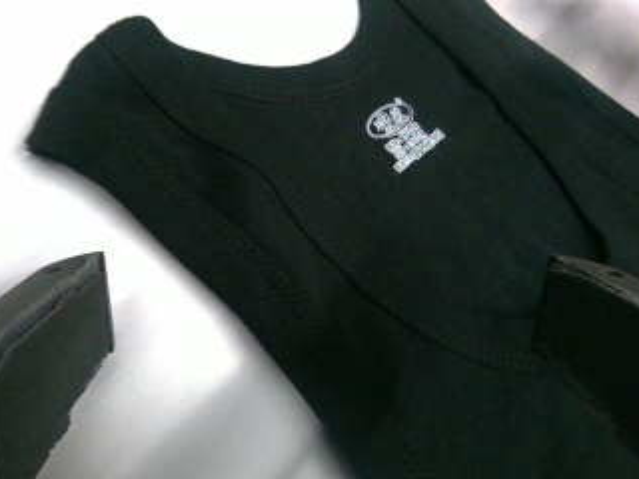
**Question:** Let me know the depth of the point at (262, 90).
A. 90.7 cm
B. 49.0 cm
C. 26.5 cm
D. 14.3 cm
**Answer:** D

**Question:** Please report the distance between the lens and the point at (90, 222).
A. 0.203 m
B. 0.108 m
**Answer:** B

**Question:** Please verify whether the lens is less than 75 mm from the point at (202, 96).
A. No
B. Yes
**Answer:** A

